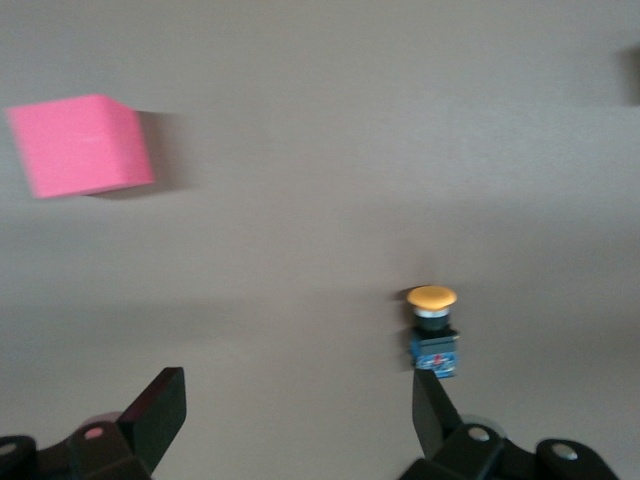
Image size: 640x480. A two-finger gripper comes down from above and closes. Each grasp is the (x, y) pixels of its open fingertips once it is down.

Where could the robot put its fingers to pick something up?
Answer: [[398, 334], [460, 323]]

